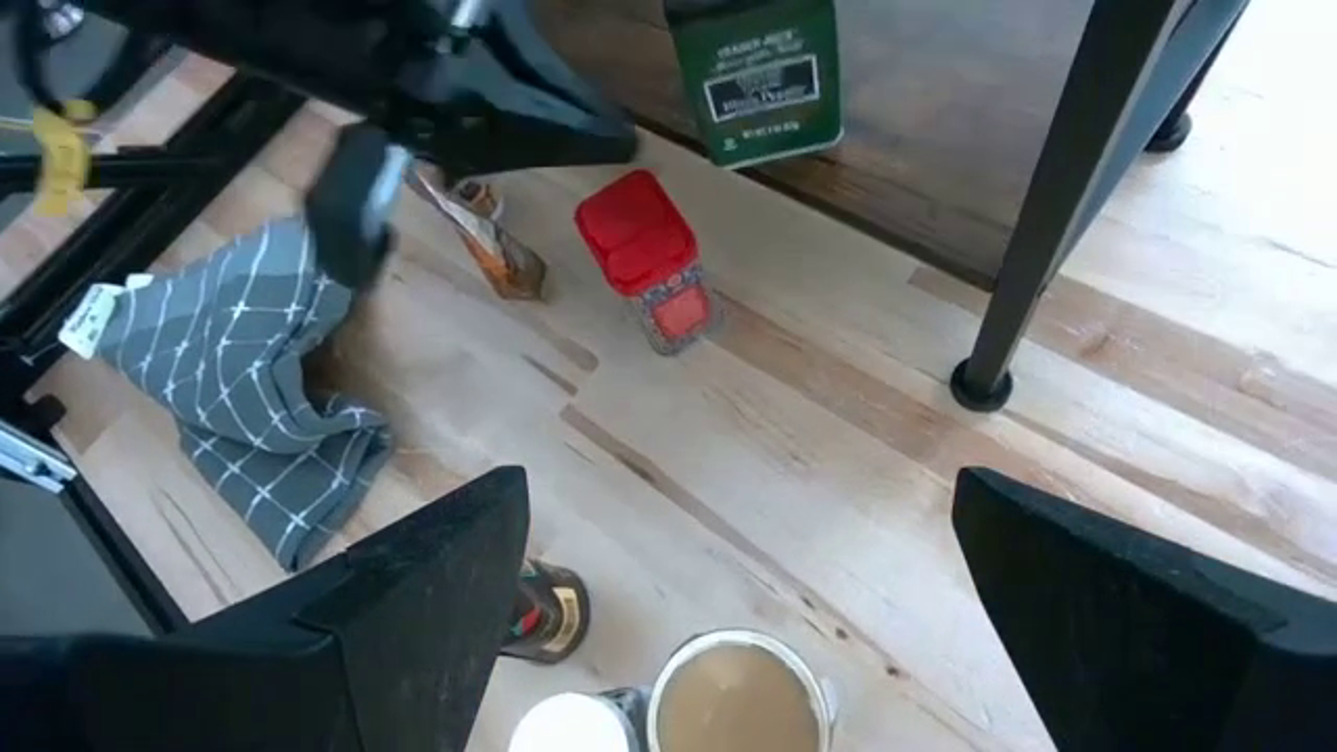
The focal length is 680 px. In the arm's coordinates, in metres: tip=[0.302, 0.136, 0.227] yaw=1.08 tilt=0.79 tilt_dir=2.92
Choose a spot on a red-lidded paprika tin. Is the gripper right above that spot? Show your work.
Red-lidded paprika tin: at (638, 237)
Where the gripper would land: (832, 602)
Error right in the image ~ -0.076 m
Error up in the image ~ 0.168 m
Image right, in the arm's axes = (cos(yaw), sin(yaw)) = (cos(1.08), sin(1.08)) = (0.471, 0.882)
Image up, in the arm's axes = (-sin(yaw), cos(yaw)) = (-0.882, 0.471)
Move = error right * image right + error up * image up = -0.076 * (0.471, 0.882) + 0.168 * (-0.882, 0.471) = (-0.184, 0.012) m
Goal = tip + move = (0.302, 0.136) + (-0.184, 0.012) = (0.118, 0.148) m
Length of the move = sqrt((-0.184)**2 + 0.012**2) = 0.184 m
Lined up (within 0.02 m)? 0.184 >= 0.02, so no
